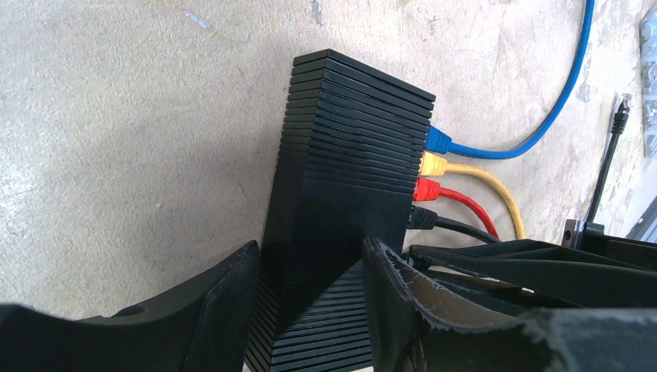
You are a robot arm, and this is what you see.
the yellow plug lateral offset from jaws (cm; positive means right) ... 6.2
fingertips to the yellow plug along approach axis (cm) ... 5.1
